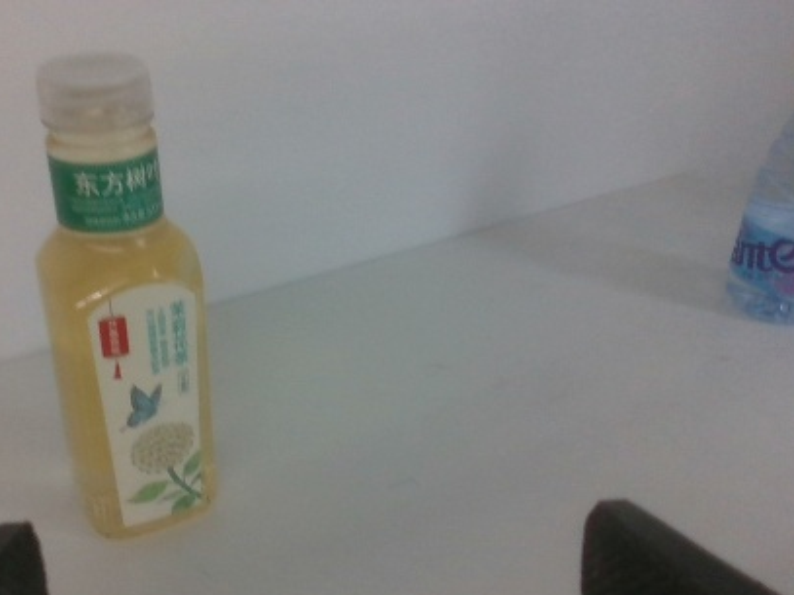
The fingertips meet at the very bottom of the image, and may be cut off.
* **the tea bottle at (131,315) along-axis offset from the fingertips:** 0.222 metres.
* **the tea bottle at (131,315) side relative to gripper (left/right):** Left.
